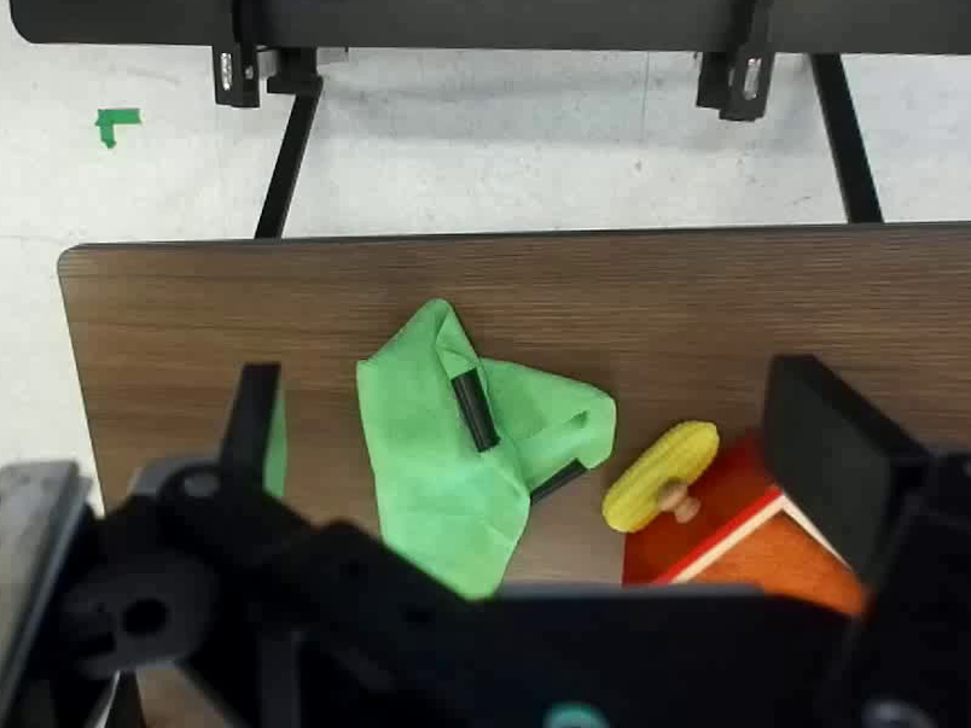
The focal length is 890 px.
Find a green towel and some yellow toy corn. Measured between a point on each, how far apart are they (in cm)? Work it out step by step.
Green towel: pixel (440, 464), depth ~ 57.2 cm
Yellow toy corn: pixel (661, 473), depth ~ 54.7 cm
Offset across the image ~ 13.5 cm
Depth offset = 57.2 - 54.7 = 2.5 cm
Distance = sqrt(offset across the image**2 + depth offset**2) = sqrt(13.5**2 + 2.5**2) = 13.7 cm
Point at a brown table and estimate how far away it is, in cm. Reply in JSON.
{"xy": [872, 306], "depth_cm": 50.8}
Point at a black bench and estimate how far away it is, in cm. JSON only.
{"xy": [499, 15], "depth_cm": 52.0}
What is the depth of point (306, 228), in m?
1.370
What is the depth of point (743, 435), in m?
0.548
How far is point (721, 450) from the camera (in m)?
0.554
